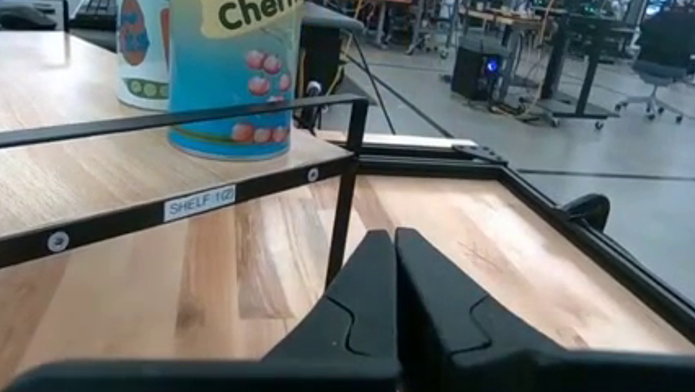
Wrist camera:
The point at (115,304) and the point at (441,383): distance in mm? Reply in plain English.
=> It's about 367mm.
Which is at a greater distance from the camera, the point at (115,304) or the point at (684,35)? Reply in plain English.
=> The point at (684,35) is farther.
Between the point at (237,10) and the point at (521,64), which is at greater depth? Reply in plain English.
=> the point at (521,64)
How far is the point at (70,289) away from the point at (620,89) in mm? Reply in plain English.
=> 5752mm
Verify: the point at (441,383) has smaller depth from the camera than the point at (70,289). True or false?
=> True
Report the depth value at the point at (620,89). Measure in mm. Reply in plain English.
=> I'd estimate 5209mm.
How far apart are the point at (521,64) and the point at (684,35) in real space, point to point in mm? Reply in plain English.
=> roughly 1443mm
